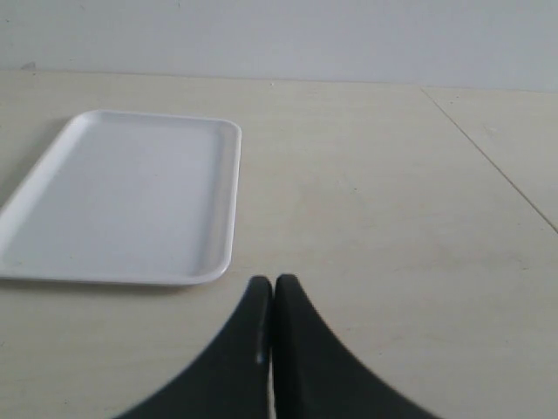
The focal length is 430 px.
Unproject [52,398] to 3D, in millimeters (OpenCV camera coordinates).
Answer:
(-134, 124, 259)

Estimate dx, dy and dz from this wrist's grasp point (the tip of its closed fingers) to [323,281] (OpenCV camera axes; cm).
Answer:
(3.8, 4.3, 23.5)

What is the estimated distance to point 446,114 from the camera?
65.0cm

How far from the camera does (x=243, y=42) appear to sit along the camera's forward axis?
636 mm

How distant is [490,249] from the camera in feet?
1.342

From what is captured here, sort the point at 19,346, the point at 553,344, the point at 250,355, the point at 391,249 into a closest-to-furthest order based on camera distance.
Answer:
the point at 250,355 < the point at 19,346 < the point at 553,344 < the point at 391,249

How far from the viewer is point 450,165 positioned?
0.529m

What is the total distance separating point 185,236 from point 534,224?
0.354m

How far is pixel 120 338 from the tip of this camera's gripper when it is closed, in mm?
217

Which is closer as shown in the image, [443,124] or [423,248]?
[423,248]

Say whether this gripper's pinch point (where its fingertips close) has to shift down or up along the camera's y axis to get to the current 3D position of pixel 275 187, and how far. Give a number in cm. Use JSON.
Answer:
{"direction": "up", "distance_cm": 3.6}

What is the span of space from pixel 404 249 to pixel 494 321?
9.2 cm

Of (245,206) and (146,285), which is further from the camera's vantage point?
(245,206)

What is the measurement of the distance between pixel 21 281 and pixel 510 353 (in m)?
0.366

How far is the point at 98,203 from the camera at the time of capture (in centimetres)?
40.5

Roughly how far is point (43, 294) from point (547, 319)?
38.9 cm

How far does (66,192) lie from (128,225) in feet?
0.257

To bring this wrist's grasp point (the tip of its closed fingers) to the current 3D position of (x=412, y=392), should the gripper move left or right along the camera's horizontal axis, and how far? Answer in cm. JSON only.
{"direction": "right", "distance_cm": 9.0}

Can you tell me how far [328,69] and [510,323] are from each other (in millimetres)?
465

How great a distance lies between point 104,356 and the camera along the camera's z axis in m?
0.284

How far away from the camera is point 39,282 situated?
0.327 metres

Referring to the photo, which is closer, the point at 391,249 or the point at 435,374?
the point at 435,374

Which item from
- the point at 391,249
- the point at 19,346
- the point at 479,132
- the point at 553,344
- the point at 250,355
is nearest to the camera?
the point at 250,355

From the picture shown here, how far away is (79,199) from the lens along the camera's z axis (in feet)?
1.334

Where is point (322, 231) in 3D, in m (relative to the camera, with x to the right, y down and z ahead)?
(0.043, 0.038, 0.405)

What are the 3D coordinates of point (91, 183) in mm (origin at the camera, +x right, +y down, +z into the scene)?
(-183, -7, 427)

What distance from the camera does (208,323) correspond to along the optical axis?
1.023 ft
